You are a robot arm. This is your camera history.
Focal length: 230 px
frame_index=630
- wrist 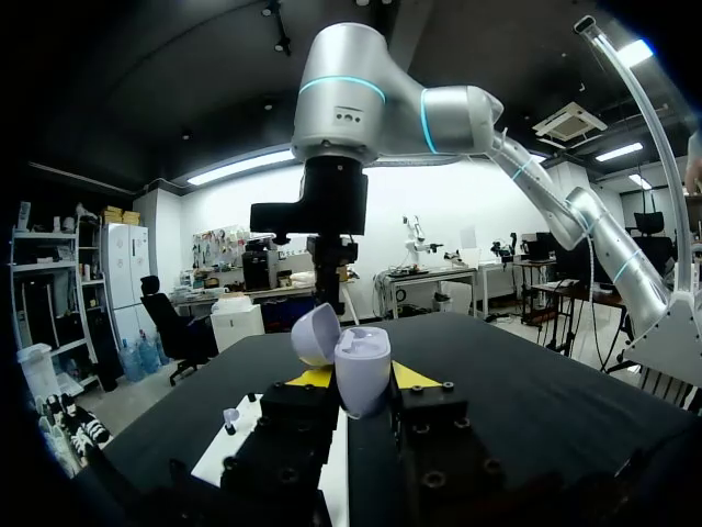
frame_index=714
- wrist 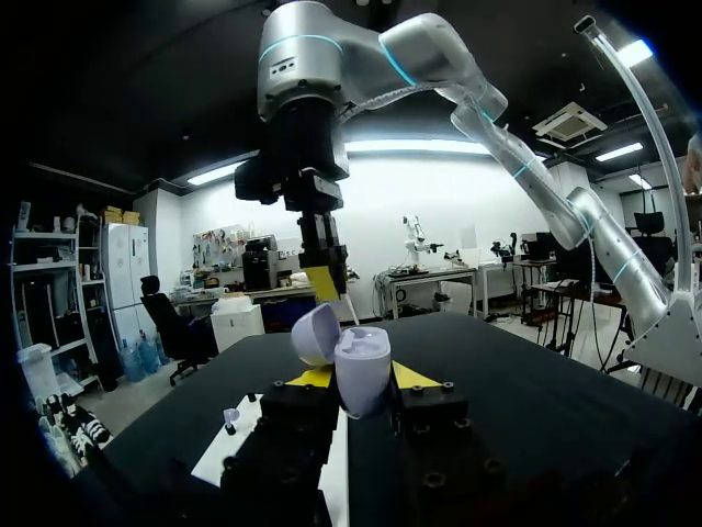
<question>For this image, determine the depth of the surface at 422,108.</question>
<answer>approximately 250 cm</answer>
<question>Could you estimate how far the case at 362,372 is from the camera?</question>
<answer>approximately 9 cm</answer>
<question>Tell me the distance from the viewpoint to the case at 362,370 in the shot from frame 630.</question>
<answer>approximately 9 cm</answer>
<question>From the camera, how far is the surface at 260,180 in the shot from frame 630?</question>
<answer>approximately 297 cm</answer>
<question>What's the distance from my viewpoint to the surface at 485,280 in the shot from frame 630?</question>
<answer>approximately 267 cm</answer>
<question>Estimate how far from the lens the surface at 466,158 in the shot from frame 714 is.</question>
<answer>approximately 312 cm</answer>
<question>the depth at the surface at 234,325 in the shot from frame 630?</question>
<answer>approximately 188 cm</answer>
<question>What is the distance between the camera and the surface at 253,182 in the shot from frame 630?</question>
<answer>approximately 297 cm</answer>
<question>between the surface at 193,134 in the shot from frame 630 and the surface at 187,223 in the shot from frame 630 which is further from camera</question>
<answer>the surface at 187,223 in the shot from frame 630</answer>
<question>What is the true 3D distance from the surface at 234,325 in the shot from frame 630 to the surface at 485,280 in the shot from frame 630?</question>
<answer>approximately 288 cm</answer>
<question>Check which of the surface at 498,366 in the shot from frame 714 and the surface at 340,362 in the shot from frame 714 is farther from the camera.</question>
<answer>the surface at 498,366 in the shot from frame 714</answer>
